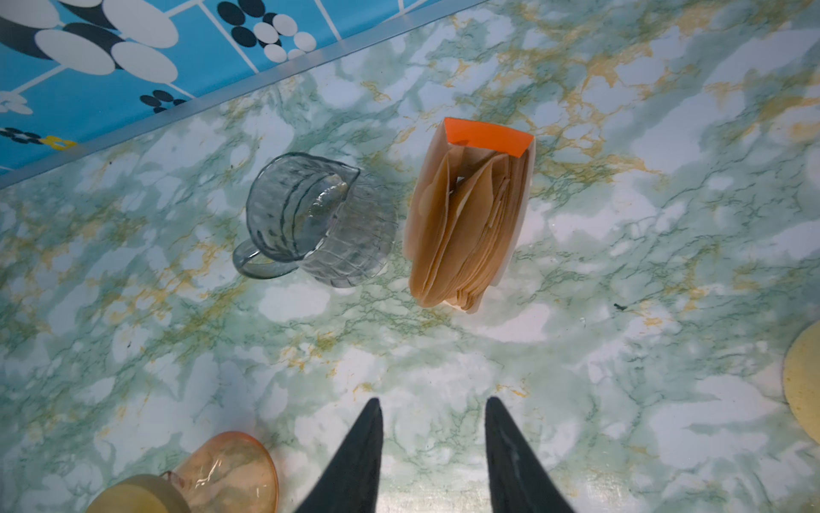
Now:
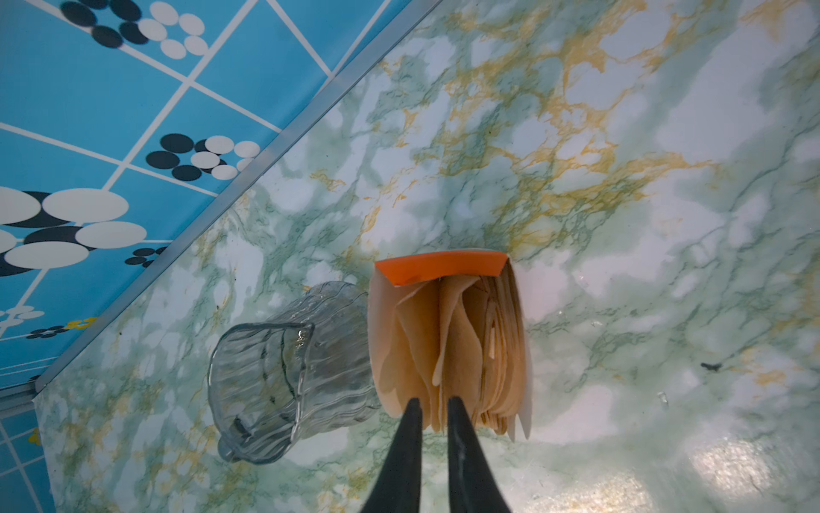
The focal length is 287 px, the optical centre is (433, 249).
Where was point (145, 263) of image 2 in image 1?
[157, 108]
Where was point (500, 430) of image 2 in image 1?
[466, 306]
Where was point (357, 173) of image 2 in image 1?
[404, 95]
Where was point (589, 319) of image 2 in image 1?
[549, 256]
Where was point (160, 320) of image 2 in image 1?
[162, 162]
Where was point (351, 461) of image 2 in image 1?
[323, 326]
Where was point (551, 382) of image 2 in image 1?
[508, 294]
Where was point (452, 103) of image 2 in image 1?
[499, 69]
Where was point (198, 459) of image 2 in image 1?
[164, 297]
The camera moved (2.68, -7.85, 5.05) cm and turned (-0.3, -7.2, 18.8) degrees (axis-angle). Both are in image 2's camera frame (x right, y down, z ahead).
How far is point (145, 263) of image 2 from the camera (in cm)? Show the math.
Same point in image 1: (157, 108)
Lens distortion: small, but non-square pixels can throw off triangulation
Depth by eye ≈ 39.8 cm
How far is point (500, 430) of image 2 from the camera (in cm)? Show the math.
Same point in image 1: (466, 306)
Lens distortion: small, but non-square pixels can throw off triangulation
Depth by eye ≈ 17.5 cm
